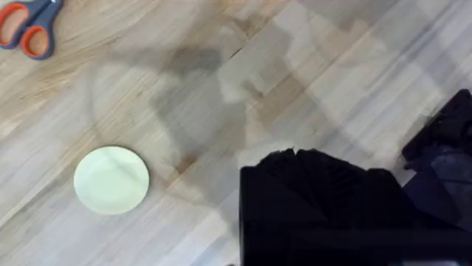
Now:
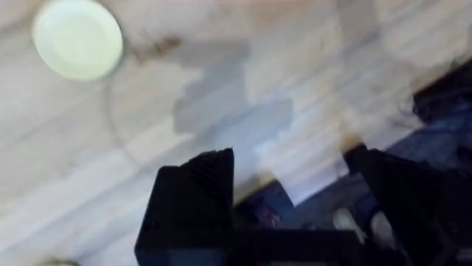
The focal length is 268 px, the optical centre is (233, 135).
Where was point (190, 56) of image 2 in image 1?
[207, 170]
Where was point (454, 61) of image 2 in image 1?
[429, 115]
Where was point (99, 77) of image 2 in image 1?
[134, 208]
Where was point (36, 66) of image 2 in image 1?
[81, 212]
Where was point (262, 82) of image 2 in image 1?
hidden
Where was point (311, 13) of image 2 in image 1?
[301, 110]
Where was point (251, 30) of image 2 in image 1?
[254, 136]
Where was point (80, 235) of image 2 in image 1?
out of view
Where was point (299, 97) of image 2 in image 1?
hidden
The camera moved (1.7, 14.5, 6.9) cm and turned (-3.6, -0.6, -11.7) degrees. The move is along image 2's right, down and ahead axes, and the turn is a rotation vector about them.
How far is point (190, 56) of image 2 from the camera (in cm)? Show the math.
Match in image 1: (207, 170)
Lens distortion: small
Without the rotation = (207, 170) rotated by (3.6, 0.6, 11.7) degrees = (205, 147)
Disparity in y = 147 − 56 = 91 px
Pixels from centre = 147 − 135 = 12 px
Depth = (focal length × move down − pixels from centre × move ahead) / disparity = (268 × 14.5 − 12 × 6.9) / 91 = (3886 − 82.8) / 91 = 3803.2 / 91 = 41.8 cm
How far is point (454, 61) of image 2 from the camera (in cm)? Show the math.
Match in image 1: (429, 115)
Lens distortion: small
Without the rotation = (429, 115) rotated by (3.6, 0.6, 11.7) degrees = (435, 139)
Disparity in y = 139 − 61 = 78 px
Pixels from centre = 139 − 135 = 4 px
Depth = (focal length × move down − pixels from centre × move ahead) / disparity = (268 × 14.5 − 4 × 6.9) / 78 = (3886 − 27.6) / 78 = 3858.4 / 78 = 49.5 cm
